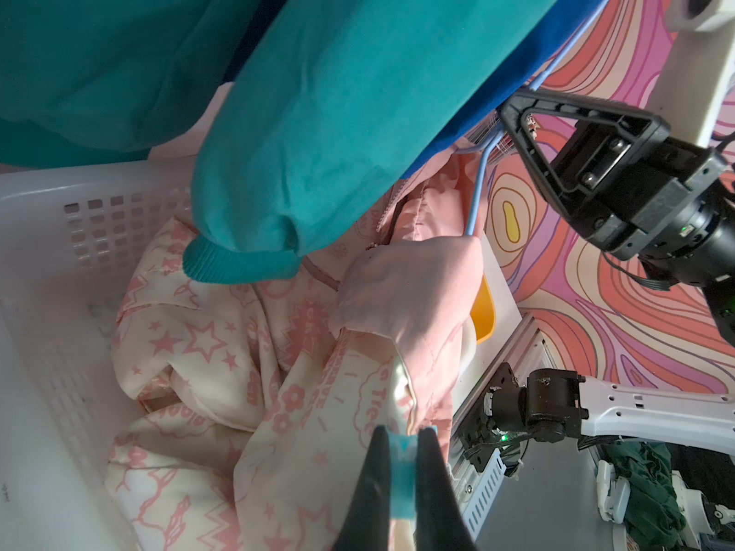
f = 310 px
less depth (point column 82, row 252 vs point column 190, row 36) = Point column 190, row 36.
line length point column 562, row 506 to point column 361, row 203 = 0.729 meters.
depth to point column 115, row 106 = 0.136 meters.
point column 710, row 33 camera depth = 0.147 meters.
distance point column 710, row 33 to point column 190, row 36 = 0.256 meters.
point column 562, row 506 camera range = 0.561 meters.
farther from camera (point column 361, row 203 vs point column 513, row 295) = Point column 513, row 295.
